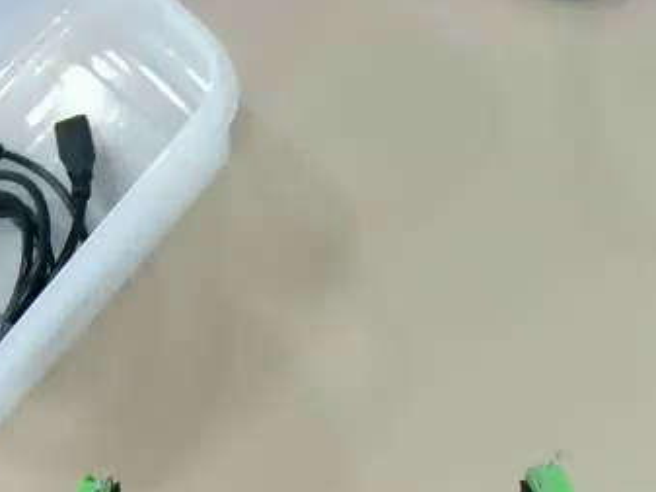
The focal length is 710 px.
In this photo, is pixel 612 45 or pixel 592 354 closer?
pixel 592 354

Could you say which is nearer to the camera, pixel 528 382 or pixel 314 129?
pixel 528 382

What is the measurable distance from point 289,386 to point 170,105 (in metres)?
0.192

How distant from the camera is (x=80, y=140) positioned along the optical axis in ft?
1.354

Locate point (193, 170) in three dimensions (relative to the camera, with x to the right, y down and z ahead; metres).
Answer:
(-0.072, -0.041, 0.373)

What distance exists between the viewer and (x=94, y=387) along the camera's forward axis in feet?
1.383

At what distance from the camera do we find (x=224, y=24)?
1.509ft

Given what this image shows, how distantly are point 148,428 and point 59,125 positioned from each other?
0.198 m

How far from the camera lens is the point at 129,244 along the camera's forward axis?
0.363 metres

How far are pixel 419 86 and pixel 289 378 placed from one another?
0.662 feet

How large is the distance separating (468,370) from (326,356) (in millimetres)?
86

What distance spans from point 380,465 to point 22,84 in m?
0.344

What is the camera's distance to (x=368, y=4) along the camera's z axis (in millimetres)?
458

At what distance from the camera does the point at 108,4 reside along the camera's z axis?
0.392 metres

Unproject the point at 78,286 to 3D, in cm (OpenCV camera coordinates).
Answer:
(-11.9, 1.8, 32.3)

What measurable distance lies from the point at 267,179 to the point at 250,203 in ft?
0.060

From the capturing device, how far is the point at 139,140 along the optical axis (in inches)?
17.25

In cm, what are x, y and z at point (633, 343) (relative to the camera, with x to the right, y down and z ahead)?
(19.1, 5.8, 41.1)

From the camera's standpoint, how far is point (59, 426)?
16.45 inches

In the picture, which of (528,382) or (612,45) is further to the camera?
(612,45)

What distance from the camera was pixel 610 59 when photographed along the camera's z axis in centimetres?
44.4
